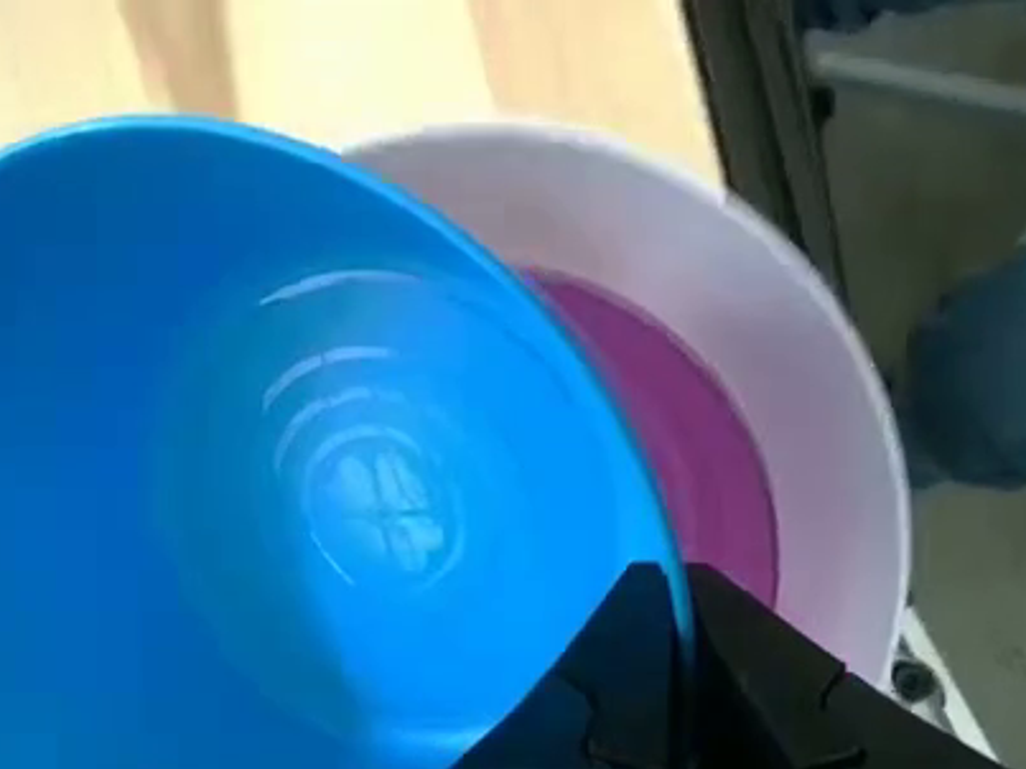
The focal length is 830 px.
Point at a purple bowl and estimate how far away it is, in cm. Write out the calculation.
Location: (696, 454)
Endpoints: (602, 292), (775, 594)
Size in the image = sqrt((775 - 602)^2 + (594 - 292)^2) = 348 px
Physical size ≈ 8.1 cm
Distance = focal length * physical size / size in the image = 830 * 8.1 / 348 = 19.3 cm
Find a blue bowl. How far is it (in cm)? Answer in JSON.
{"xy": [255, 487], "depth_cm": 14.6}
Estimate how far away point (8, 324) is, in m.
0.119
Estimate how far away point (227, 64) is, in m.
0.209
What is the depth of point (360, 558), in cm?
14.7
